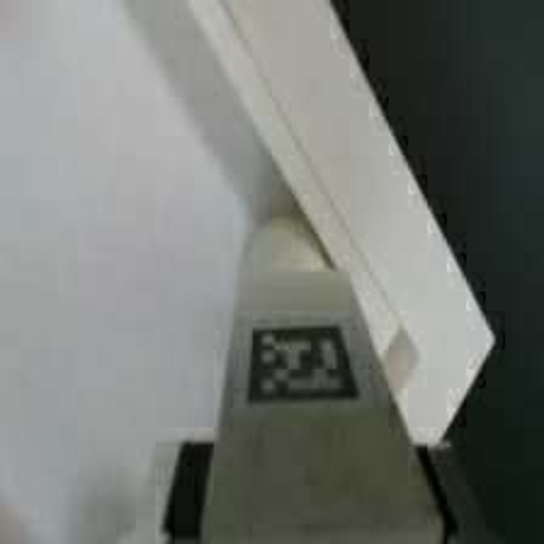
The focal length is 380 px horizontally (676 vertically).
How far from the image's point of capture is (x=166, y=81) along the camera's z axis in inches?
5.12

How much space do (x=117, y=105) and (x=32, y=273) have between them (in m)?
0.046

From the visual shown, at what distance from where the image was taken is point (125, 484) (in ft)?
0.502

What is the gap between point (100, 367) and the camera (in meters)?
0.144

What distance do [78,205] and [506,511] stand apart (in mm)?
202

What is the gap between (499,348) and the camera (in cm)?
16.8

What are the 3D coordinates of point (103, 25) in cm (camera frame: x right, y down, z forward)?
(-5.6, -4.4, 12.5)

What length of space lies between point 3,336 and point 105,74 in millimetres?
66

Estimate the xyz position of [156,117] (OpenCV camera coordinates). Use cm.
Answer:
(-4.1, -2.9, 13.2)

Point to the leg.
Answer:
(304,341)

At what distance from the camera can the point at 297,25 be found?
10.7 centimetres

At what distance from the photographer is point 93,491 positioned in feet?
0.499

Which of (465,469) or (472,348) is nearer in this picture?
(472,348)

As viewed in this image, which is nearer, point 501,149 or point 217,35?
point 217,35

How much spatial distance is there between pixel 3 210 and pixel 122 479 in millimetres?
70

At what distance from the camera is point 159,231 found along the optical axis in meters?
0.138

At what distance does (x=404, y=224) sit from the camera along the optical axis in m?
0.122

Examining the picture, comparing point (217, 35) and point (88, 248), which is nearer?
point (217, 35)
